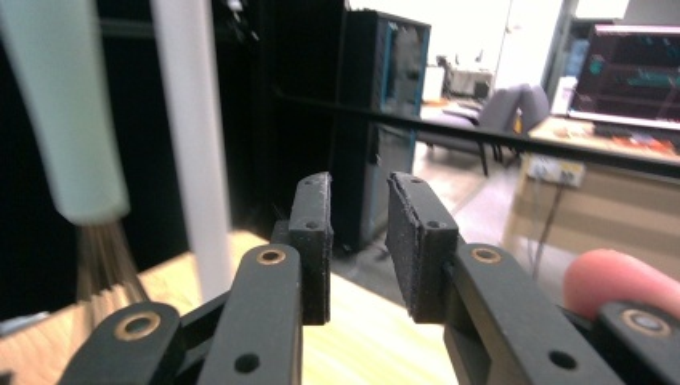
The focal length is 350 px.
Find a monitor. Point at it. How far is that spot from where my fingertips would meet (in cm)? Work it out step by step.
Where the fingertips would meet: pixel (366, 212), depth ≈ 11.2 cm
Monitor: pixel (626, 92), depth ≈ 135.5 cm
Forward = object depth − fingertip depth = 135.5 − 11.2 = 124.3 cm
Right of the fingertips ≈ 111.7 cm
Down from the fingertips ≈ -39.8 cm
Straight-line distance = √(forward² + right² + down²) = √(124.3² + 111.7² + (-39.8)²) = 171.8 cm
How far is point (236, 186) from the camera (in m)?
1.532
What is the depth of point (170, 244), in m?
1.356
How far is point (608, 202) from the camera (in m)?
1.212
